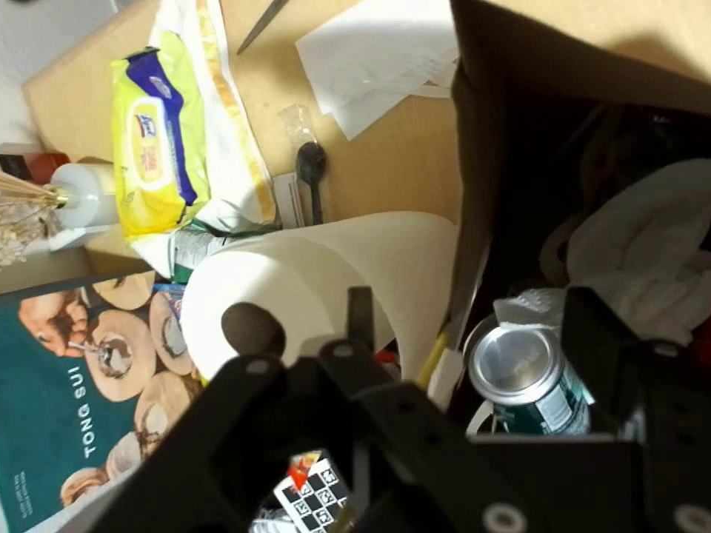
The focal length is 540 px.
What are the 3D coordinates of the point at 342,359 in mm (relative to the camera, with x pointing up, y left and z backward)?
(-21, 3, -121)

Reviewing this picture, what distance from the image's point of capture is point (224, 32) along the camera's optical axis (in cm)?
63.8

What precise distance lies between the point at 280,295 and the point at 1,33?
0.70 meters

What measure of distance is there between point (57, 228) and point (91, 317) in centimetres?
20.3

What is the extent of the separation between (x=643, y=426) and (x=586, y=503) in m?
0.02

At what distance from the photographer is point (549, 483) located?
0.283 ft

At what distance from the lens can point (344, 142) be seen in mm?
607

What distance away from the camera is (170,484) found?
0.280ft

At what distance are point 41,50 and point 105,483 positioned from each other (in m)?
0.61

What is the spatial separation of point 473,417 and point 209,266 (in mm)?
194

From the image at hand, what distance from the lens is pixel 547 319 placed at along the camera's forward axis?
309 millimetres

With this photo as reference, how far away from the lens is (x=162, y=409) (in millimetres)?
644

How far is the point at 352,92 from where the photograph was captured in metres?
0.59

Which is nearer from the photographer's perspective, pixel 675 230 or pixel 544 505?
pixel 544 505

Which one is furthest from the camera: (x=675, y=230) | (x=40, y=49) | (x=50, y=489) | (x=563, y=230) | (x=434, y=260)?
(x=40, y=49)

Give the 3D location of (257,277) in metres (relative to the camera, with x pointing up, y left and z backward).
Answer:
(-0.007, 0.057, -0.322)

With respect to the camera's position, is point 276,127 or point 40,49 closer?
point 276,127

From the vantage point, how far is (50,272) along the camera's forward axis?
72.3 centimetres

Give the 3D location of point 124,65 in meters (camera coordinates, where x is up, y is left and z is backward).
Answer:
(0.233, 0.267, -0.640)

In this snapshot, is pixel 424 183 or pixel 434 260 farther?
pixel 424 183

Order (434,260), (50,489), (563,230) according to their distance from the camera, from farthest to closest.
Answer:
(50,489), (434,260), (563,230)

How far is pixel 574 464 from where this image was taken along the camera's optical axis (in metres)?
0.09

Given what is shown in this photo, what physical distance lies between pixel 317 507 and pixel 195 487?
0.59 m
